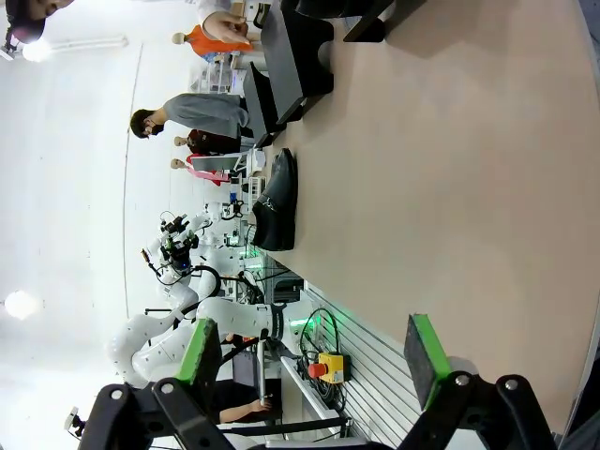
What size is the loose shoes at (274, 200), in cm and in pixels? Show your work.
Actual size ≈ 26.3 cm
Endpoints: (271, 250), (278, 154)
Size in the image = √((278 − 271)² + (250 − 154)²) = 96 px
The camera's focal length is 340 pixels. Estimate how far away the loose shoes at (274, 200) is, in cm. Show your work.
Distance = focal length × actual size ÷ size in the image = 340 × 26.3 ÷ 96 = 93.1 cm
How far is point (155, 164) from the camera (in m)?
4.804
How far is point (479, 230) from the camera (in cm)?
26.9
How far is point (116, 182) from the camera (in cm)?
460.2
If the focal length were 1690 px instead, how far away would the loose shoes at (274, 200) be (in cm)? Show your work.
Distance = focal length × actual size ÷ size in the image = 1690 × 26.3 ÷ 96 = 463.0 cm
